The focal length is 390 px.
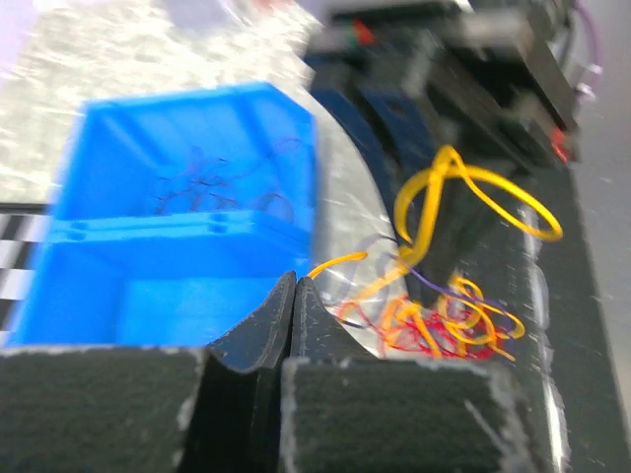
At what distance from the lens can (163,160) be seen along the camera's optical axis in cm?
47.9

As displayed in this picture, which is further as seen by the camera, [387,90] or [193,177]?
[193,177]

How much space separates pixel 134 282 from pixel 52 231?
0.360 ft

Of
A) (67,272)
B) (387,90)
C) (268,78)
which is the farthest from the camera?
(268,78)

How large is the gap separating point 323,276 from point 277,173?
14.0cm

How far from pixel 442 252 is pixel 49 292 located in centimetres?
33.8

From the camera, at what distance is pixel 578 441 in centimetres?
30.9

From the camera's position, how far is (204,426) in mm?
38

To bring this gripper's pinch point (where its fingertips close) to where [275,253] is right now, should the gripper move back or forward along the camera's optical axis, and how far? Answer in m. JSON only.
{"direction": "forward", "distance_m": 0.199}

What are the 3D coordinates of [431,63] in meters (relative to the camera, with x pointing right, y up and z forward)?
(0.032, 0.048, 0.105)

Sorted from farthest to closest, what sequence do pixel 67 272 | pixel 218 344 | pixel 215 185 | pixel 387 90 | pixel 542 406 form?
pixel 215 185, pixel 67 272, pixel 542 406, pixel 387 90, pixel 218 344

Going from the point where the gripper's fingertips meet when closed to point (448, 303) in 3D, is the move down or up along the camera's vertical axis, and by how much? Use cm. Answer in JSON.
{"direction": "down", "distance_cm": 4.4}

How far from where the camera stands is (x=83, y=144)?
387mm

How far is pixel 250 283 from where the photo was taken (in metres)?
0.413

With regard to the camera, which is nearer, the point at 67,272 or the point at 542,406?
the point at 542,406

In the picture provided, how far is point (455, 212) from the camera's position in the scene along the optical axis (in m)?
0.163

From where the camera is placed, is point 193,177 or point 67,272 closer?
point 67,272

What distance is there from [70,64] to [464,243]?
27.54 inches

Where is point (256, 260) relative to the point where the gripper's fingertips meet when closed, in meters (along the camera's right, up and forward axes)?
(-0.048, -0.003, 0.218)

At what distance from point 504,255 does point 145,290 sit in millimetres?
383

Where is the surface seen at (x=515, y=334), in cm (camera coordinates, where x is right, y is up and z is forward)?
(18.4, -8.7, 35.0)

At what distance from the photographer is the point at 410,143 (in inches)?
5.20

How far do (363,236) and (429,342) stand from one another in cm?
12.7

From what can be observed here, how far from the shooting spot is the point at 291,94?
0.513 metres

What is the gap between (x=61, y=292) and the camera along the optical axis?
35.0 centimetres

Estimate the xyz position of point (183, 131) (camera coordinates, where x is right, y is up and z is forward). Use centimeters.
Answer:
(-14.6, 12.0, 43.0)

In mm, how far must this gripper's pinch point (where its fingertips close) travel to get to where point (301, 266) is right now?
204
